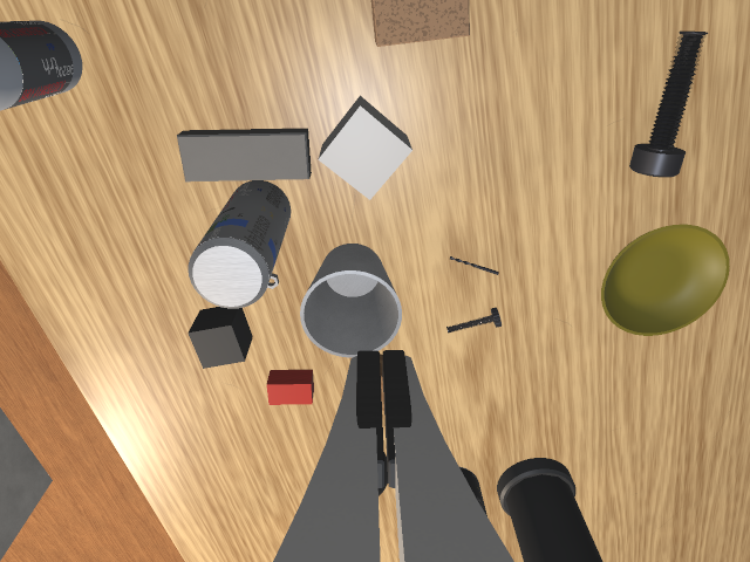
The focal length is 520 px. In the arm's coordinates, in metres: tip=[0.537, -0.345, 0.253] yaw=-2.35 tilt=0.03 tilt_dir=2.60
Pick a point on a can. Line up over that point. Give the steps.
Can: at (241, 246)
Spot straight below the gripper: (367, 132)
Offset right in the picture ≈ -0.082 m
Offset up in the picture ≈ -0.053 m
Picture right, in the arm's axes = (cos(yaw), sin(yaw)) = (cos(-2.35), sin(-2.35)) = (-0.703, -0.711)
Picture up, in the arm's axes = (-sin(yaw), cos(yaw)) = (0.711, -0.703)
Move = offset right · picture right + offset up · picture up = -0.082 · (-0.703, -0.711) + (-0.053) · (0.711, -0.703) = (0.020, 0.096) m
New position = tip + move = (0.537, -0.345) + (0.020, 0.096) = (0.557, -0.249) m
Length of the move = √(0.020² + 0.096²) = 0.098 m
Already lined up (within 0.02 m)? 0.098 ≥ 0.02, so no
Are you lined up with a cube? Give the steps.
Cube: at (365, 148)
Spot straight below the gripper: (367, 132)
Offset right in the picture ≈ -0.002 m
Offset up in the picture ≈ -0.011 m
Picture right, in the arm's axes = (cos(yaw), sin(yaw)) = (cos(-2.35), sin(-2.35)) = (-0.703, -0.711)
Picture up, in the arm's axes = (-sin(yaw), cos(yaw)) = (0.711, -0.703)
Move = offset right · picture right + offset up · picture up = -0.002 · (-0.703, -0.711) + (-0.011) · (0.711, -0.703) = (-0.006, 0.009) m
New position = tip + move = (0.537, -0.345) + (-0.006, 0.009) = (0.531, -0.336) m
Length of the move = √((-0.006)² + 0.009²) = 0.011 m
Lined up (within 0.02 m)? 0.011 < 0.02, so yes
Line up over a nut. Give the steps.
Nut: at (274, 283)
Spot straight below the gripper: (367, 132)
Offset right in the picture ≈ -0.089 m
Offset up in the picture ≈ -0.148 m
Picture right, in the arm's axes = (cos(yaw), sin(yaw)) = (cos(-2.35), sin(-2.35)) = (-0.703, -0.711)
Picture up, in the arm's axes = (-sin(yaw), cos(yaw)) = (0.711, -0.703)
Move = offset right · picture right + offset up · picture up = -0.089 · (-0.703, -0.711) + (-0.148) · (0.711, -0.703) = (-0.043, 0.167) m
New position = tip + move = (0.537, -0.345) + (-0.043, 0.167) = (0.494, -0.178) m
Length of the move = √((-0.043)² + 0.167²) = 0.172 m
Already lined up (within 0.02 m)? 0.172 ≥ 0.02, so no
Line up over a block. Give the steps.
Block: at (245, 155)
Spot straight below the gripper: (367, 132)
Offset right in the picture ≈ -0.098 m
Offset up in the picture ≈ -0.022 m
Picture right, in the arm's axes = (cos(yaw), sin(yaw)) = (cos(-2.35), sin(-2.35)) = (-0.703, -0.711)
Picture up, in the arm's axes = (-sin(yaw), cos(yaw)) = (0.711, -0.703)
Move = offset right · picture right + offset up · picture up = -0.098 · (-0.703, -0.711) + (-0.022) · (0.711, -0.703) = (0.053, 0.085) m
New position = tip + move = (0.537, -0.345) + (0.053, 0.085) = (0.590, -0.260) m
Length of the move = √(0.053² + 0.085²) = 0.100 m
Already lined up (within 0.02 m)? 0.100 ≥ 0.02, so no
